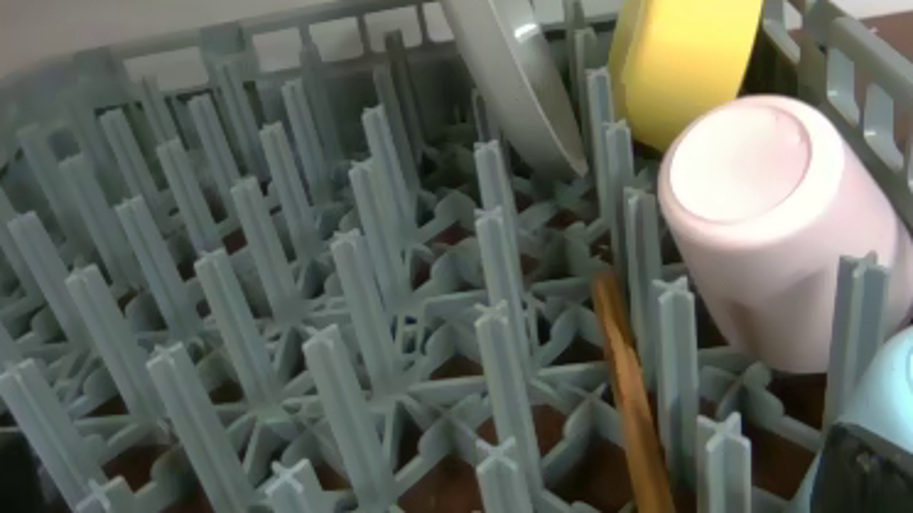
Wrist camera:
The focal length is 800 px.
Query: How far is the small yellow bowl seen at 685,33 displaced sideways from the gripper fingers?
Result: Right by 11.2 centimeters.
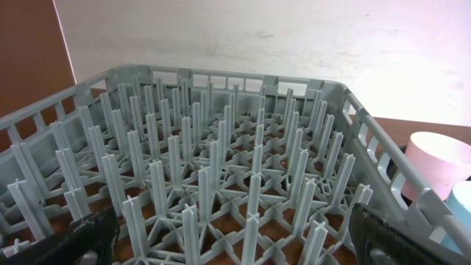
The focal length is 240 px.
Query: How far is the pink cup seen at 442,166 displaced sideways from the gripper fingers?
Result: Right by 25.5 centimeters.
